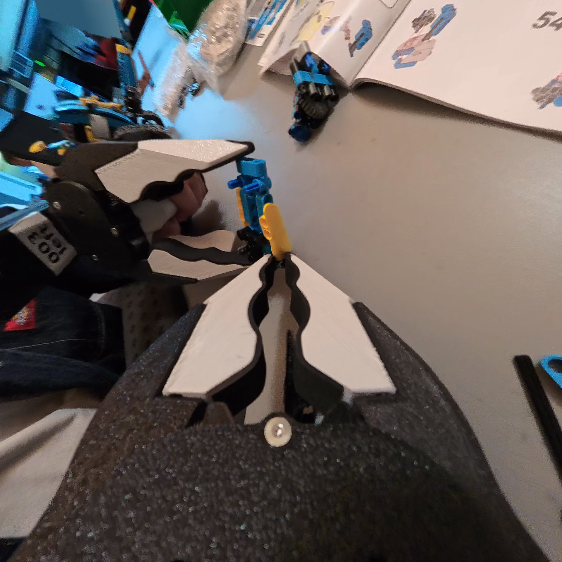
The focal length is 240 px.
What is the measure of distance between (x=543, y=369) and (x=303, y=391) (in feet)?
0.293

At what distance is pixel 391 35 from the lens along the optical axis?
15.8 cm

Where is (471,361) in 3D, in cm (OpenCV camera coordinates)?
(8.3, 3.5, 10.2)

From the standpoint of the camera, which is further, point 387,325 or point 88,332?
point 88,332

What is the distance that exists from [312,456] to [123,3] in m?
3.105

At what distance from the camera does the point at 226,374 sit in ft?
0.222

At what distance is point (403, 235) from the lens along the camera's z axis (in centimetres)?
13.4

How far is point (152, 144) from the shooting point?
13.1 cm

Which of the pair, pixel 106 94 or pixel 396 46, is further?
pixel 106 94

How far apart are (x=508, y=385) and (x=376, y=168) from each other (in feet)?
0.439

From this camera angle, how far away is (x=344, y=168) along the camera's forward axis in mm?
173

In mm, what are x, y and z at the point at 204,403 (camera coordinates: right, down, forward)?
(-20, 32, 62)

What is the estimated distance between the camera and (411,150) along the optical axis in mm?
143

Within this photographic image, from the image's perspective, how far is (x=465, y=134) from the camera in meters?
0.125

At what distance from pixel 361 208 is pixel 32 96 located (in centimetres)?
614.0

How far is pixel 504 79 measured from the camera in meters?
0.116

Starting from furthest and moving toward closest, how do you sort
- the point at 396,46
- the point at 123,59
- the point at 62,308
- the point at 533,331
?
the point at 123,59, the point at 62,308, the point at 396,46, the point at 533,331
